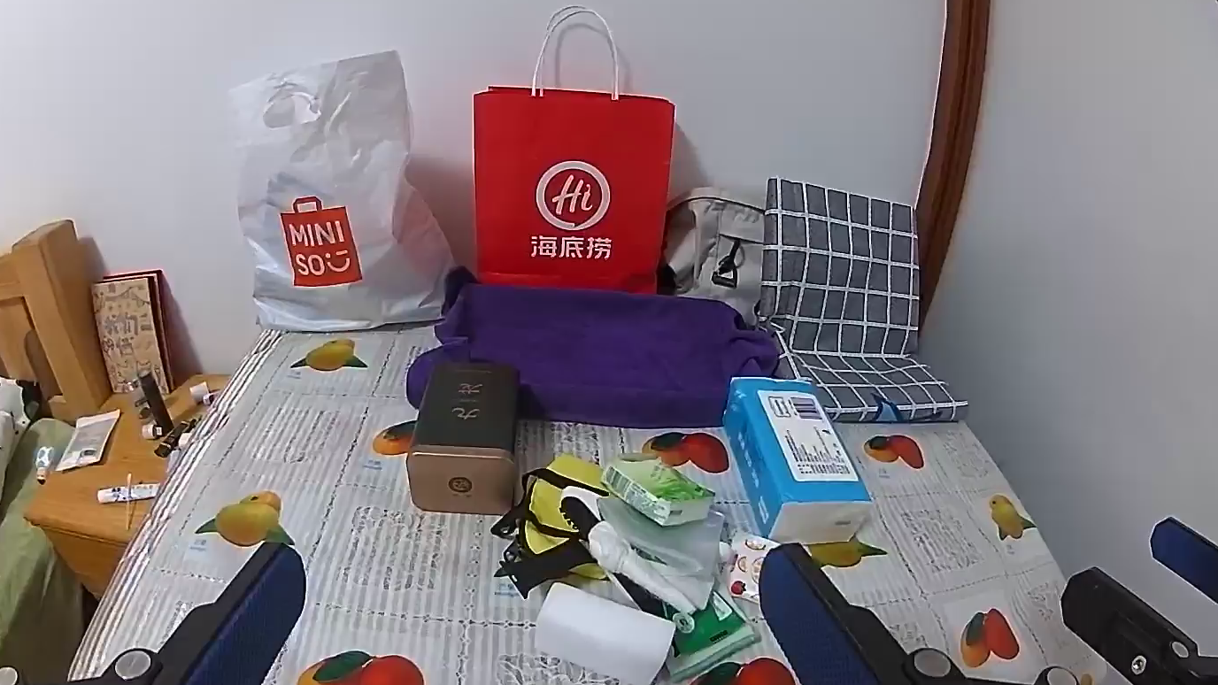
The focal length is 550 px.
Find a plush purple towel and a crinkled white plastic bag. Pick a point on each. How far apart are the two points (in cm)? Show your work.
Plush purple towel: at (598, 357), depth: about 60.6 cm
Crinkled white plastic bag: at (343, 238), depth: about 53.5 cm
Offset in the image plane: about 30.0 cm
Depth offset = 60.6 - 53.5 = 7.1 cm
Straight-line distance = sqrt(offset in the image plane^2 + depth offset^2) = sqrt(30.0^2 + 7.1^2) = 30.8 cm
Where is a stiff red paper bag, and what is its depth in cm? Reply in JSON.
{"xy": [569, 170], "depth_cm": 58.5}
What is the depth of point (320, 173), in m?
0.492
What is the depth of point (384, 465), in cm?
46.5
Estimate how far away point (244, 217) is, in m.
0.555
